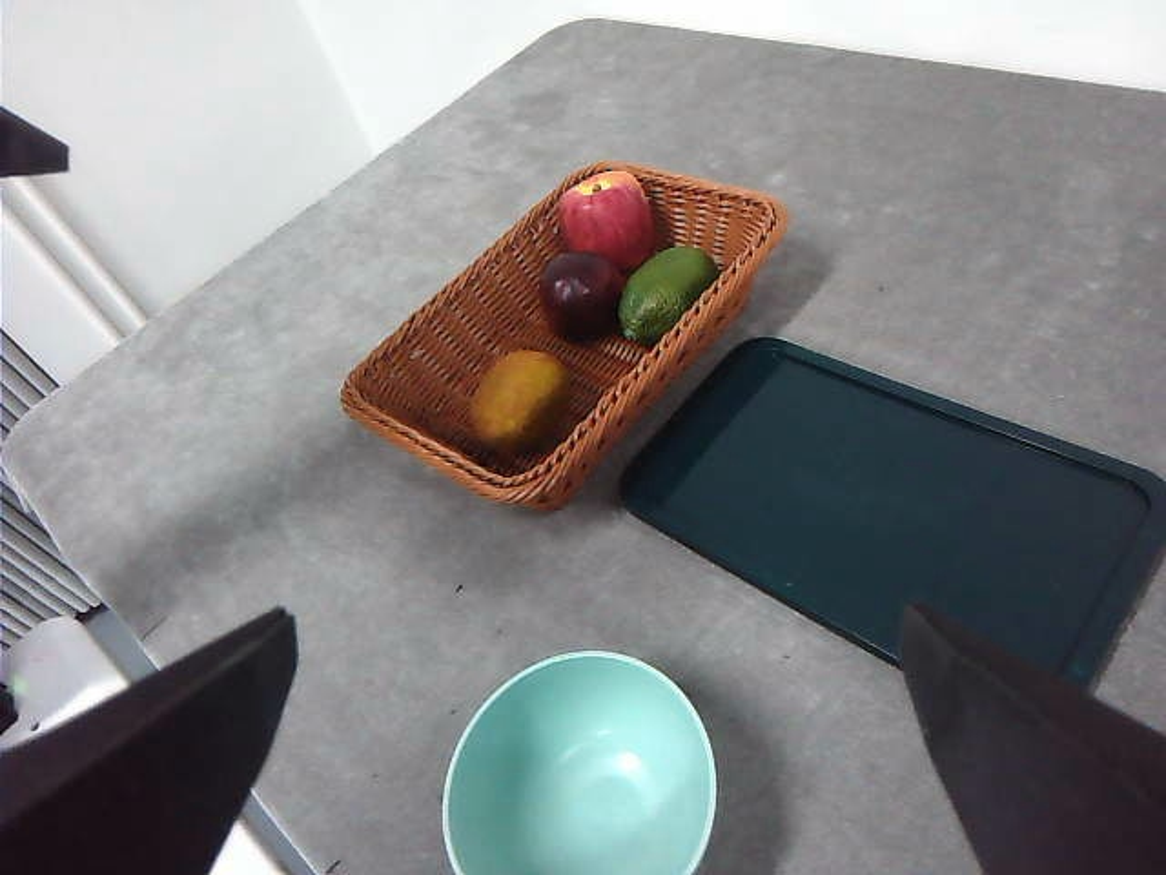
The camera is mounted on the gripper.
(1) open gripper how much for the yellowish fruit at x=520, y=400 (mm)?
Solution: 55
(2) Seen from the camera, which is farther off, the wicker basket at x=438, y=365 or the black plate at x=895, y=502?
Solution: wicker basket
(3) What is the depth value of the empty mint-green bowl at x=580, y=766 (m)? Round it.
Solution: 0.41
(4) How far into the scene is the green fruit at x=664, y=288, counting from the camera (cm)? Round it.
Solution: 54
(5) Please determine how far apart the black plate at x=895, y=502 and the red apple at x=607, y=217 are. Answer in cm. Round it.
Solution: 28
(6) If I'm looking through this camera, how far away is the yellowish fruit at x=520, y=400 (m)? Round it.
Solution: 0.51
